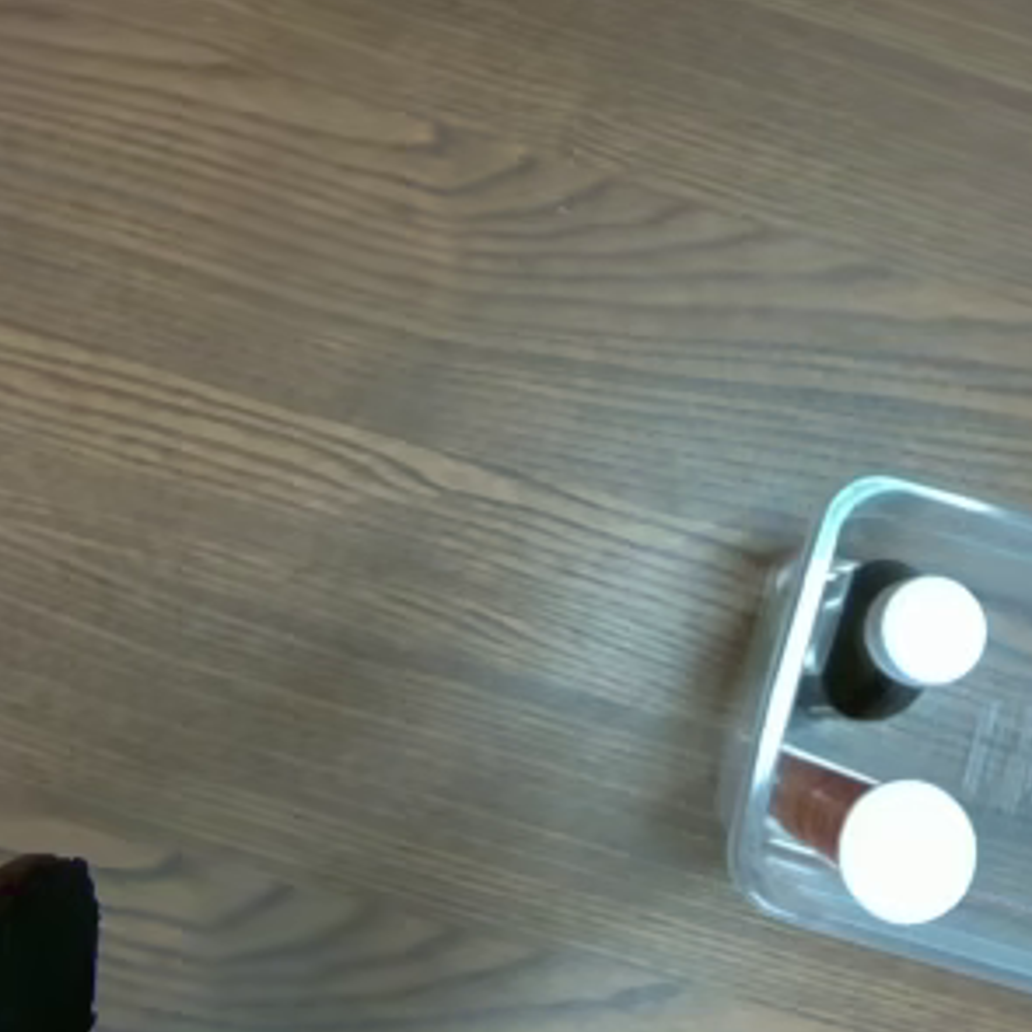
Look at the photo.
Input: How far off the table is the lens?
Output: The camera is 419 millimetres above the table.
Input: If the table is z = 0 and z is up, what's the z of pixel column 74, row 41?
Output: Relative to the table, the height of pixel column 74, row 41 is 0 millimetres.
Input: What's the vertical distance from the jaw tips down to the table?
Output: To bring its tips level with the table, the hand must descend 321 millimetres.
